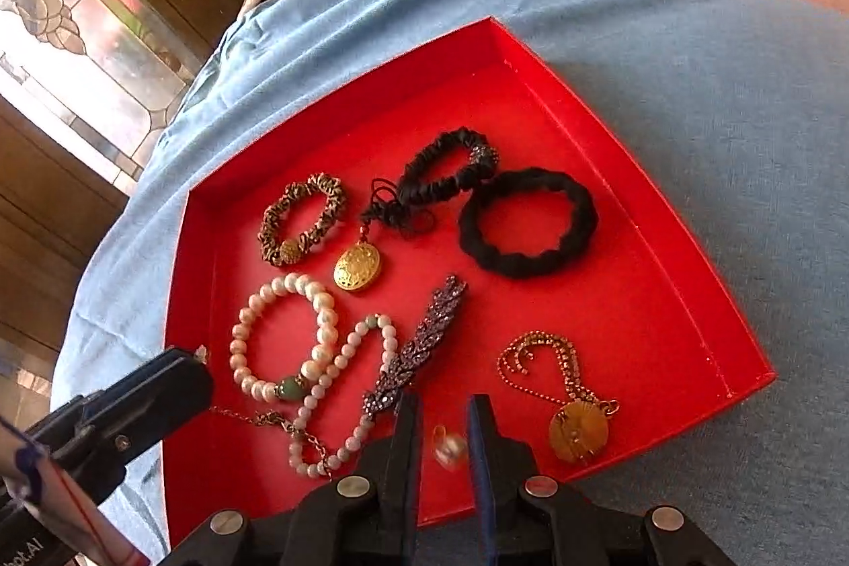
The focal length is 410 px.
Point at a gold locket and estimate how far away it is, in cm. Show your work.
Position in the image: (357, 266)
Edges: (338, 287), (377, 248)
Size in the image = sqrt((377 - 338)**2 + (287 - 248)**2) = 55 px
Physical size ~ 2.6 cm
Distance from the camera = focal length * physical size / size in the image = 410 * 2.6 / 55 = 19.4 cm
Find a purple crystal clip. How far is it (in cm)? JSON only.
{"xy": [421, 347], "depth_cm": 15.6}
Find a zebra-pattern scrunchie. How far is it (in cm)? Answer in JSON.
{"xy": [303, 219], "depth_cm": 22.7}
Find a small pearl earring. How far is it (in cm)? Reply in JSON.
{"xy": [449, 448], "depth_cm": 13.9}
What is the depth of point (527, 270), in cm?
15.6
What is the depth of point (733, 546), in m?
0.09
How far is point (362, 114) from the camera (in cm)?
23.5
